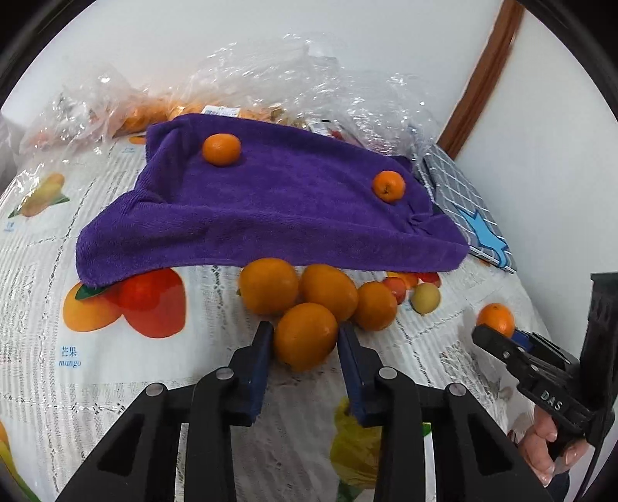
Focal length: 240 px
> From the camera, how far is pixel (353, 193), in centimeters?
The depth is 27.0 cm.
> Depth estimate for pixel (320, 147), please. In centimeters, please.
30.3 cm from the camera.
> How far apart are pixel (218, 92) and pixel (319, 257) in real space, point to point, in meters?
About 0.318 m apart.
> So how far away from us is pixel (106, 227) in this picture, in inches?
Depth: 3.8 in.
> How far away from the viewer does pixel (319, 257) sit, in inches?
Depth: 6.6 in.
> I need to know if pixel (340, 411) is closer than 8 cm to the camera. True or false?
False
